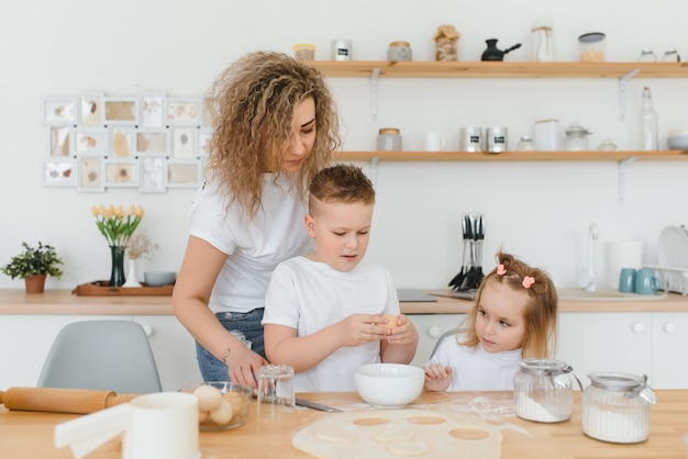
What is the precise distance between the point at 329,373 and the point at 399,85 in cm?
188

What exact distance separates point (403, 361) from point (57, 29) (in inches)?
95.1

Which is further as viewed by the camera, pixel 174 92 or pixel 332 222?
pixel 174 92

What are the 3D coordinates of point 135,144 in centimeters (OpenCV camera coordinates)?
(-99, -41, 296)

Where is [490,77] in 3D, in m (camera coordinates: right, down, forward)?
(0.71, -0.73, 3.00)

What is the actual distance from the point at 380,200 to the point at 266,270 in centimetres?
136

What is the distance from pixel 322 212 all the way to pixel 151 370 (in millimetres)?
756

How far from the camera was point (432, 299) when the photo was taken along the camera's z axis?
2.56 m

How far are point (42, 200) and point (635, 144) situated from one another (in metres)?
2.85

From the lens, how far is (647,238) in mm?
3041

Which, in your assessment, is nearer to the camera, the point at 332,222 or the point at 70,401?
the point at 70,401

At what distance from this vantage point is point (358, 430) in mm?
1011

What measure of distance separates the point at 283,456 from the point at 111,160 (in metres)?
2.35

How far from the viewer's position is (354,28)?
2990mm

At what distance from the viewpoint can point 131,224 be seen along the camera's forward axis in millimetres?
2762

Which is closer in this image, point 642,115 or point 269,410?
point 269,410

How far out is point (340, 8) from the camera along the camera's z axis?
2986 mm

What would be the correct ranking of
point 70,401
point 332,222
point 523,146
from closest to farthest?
point 70,401
point 332,222
point 523,146

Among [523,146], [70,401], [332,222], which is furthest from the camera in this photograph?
[523,146]

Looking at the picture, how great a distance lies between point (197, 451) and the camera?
899 millimetres

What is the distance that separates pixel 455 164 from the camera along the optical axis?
3.01 m

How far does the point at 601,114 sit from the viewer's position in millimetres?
3031

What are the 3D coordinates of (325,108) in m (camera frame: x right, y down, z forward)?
(-0.05, -0.32, 1.62)
